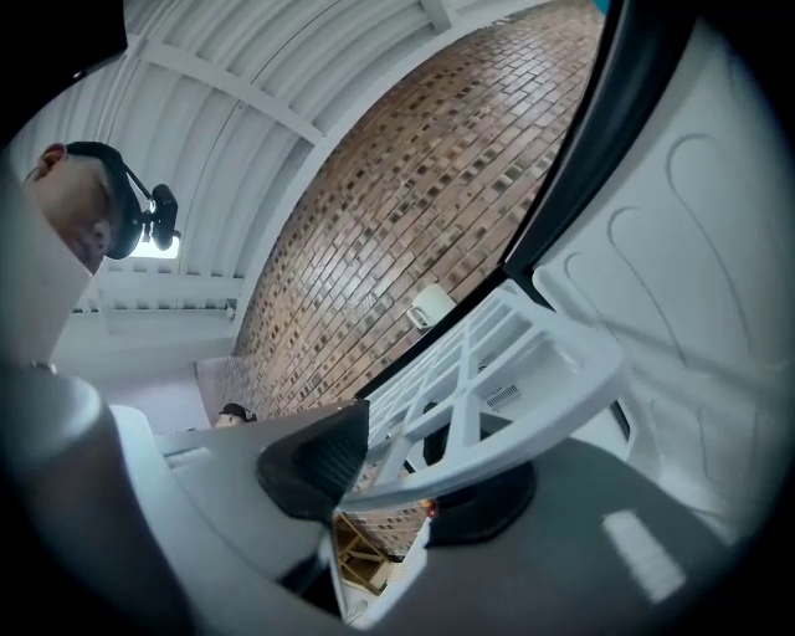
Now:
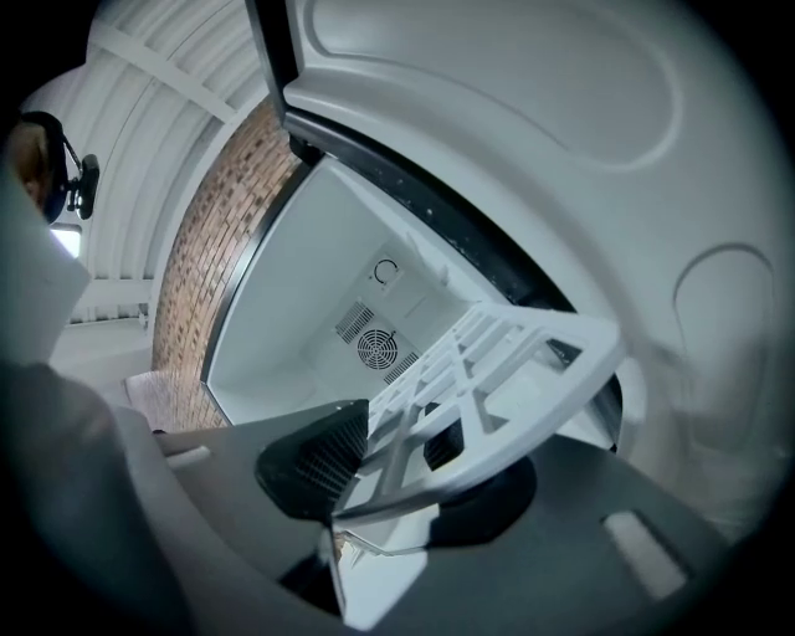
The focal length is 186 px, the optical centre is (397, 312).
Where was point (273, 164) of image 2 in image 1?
[380, 198]
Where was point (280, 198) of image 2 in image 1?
[475, 296]
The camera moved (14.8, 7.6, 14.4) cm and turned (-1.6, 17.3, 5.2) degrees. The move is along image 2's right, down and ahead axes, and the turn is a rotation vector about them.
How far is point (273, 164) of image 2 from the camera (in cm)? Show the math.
Same point in image 1: (380, 198)
Lens distortion: too large to triangulate
Depth ≈ 55.6 cm
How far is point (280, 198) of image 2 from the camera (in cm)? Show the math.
Same point in image 1: (475, 296)
Lens distortion: too large to triangulate
Depth ≈ 15.3 cm
